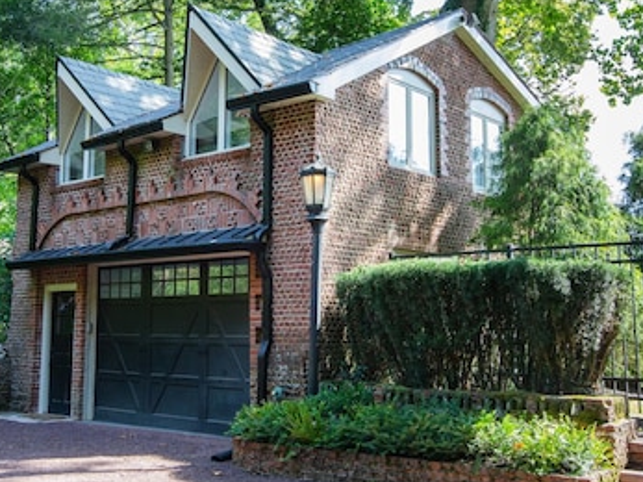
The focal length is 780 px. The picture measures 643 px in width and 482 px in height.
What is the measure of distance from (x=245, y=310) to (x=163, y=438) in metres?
2.27

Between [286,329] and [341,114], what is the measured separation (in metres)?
3.31

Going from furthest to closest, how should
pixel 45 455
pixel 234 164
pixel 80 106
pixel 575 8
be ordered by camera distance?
pixel 575 8
pixel 80 106
pixel 234 164
pixel 45 455

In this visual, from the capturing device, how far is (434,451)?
26.2ft

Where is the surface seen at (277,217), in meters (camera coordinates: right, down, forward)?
(-0.66, -0.34, 11.46)

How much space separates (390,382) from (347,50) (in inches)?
240

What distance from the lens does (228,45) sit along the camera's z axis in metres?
12.1

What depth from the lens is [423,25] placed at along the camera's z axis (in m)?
13.7

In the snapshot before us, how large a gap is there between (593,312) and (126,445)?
21.2ft

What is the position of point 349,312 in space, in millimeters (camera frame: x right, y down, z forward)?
(353, 934, 10412)

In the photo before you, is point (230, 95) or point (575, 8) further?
point (575, 8)

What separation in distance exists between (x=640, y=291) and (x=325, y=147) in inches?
203

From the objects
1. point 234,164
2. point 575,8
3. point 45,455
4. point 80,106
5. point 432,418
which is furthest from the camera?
point 575,8

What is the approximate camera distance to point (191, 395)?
1262cm

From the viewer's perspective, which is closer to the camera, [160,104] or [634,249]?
[634,249]

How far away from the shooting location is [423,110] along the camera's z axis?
13.8m

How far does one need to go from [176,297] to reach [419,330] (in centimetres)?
503

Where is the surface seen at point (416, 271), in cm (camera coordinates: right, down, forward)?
(113, 36, 961)

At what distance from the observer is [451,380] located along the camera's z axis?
31.5 ft

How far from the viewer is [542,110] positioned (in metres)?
13.4

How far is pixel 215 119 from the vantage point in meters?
12.8

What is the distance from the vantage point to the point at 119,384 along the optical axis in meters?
13.9

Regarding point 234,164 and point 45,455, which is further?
point 234,164
